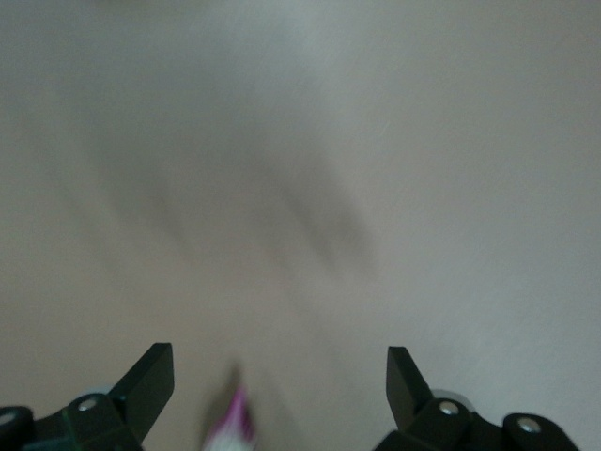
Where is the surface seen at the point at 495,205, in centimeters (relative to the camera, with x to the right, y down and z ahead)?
(12.1, -1.5, 22.8)

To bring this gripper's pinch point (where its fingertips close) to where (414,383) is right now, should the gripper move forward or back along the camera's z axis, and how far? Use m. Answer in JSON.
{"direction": "back", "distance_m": 0.044}

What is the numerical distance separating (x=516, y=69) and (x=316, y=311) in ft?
0.648

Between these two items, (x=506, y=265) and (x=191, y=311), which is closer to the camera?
(x=506, y=265)

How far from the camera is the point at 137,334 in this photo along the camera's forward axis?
266mm

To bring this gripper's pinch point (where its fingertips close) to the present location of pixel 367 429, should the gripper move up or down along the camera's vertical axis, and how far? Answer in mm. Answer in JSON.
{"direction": "down", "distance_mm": 75}

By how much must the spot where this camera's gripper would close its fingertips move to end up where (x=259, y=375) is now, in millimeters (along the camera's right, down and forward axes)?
(-21, 41, 92)

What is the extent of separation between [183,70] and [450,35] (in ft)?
0.575

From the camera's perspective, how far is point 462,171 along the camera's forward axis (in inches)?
9.01

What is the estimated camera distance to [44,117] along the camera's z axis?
0.263 meters

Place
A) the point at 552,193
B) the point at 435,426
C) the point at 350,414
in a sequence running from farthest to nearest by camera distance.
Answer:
1. the point at 350,414
2. the point at 552,193
3. the point at 435,426

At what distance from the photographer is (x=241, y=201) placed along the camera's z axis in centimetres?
24.9

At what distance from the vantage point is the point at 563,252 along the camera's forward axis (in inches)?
8.83

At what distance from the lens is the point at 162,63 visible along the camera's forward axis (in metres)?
0.249

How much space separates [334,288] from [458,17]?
0.188m

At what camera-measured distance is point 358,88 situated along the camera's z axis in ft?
0.766

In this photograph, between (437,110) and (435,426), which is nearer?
(435,426)

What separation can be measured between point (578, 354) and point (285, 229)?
0.664 feet

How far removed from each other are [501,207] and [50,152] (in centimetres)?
31.6

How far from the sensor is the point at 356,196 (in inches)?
9.39

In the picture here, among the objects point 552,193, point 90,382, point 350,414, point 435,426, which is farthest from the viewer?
point 90,382

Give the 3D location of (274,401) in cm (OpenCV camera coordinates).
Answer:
(-2.0, 12.2, 25.6)

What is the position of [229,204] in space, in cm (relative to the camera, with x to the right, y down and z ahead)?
(-5.1, -1.7, 25.0)

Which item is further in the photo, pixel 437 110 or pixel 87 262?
pixel 87 262

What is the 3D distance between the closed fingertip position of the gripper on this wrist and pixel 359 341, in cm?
9.5

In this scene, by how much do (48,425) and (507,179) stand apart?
0.250 meters

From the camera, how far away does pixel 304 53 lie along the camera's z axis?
0.775 ft
